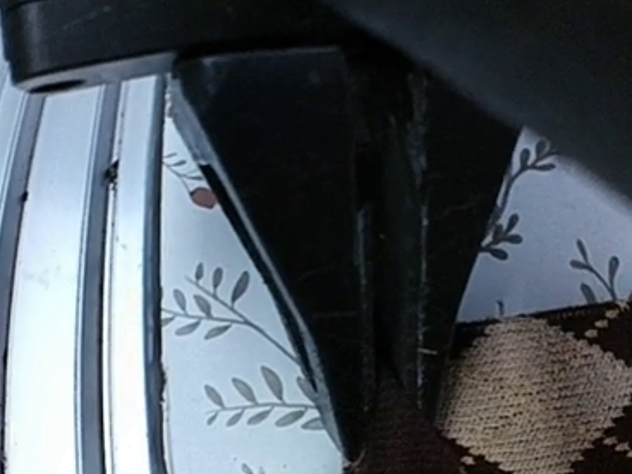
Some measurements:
Report the depth value at the spot at pixel (418, 88).

The camera is separated from the spot at pixel (418, 88) by 7.7 centimetres.

Looking at this photo, what's the depth of the spot at pixel (291, 364)?

From where the picture was taken, the spot at pixel (291, 364) is about 13.1 centimetres away.

Does the camera see the spot at pixel (480, 366) at a greater distance than the spot at pixel (157, 134)? (yes/no)

no

Is the spot at pixel (79, 383) less than 20 centimetres out from the lens? (yes/no)

yes

Which is at a greater distance from the camera, the spot at pixel (86, 322) or the spot at pixel (546, 390)?

Of the two, the spot at pixel (86, 322) and the spot at pixel (546, 390), the farther is the spot at pixel (86, 322).

how far the spot at pixel (546, 390) from the spot at pixel (79, 383)

A string stretched from the spot at pixel (546, 390) to the spot at pixel (79, 383) would measure 10.7 centimetres.

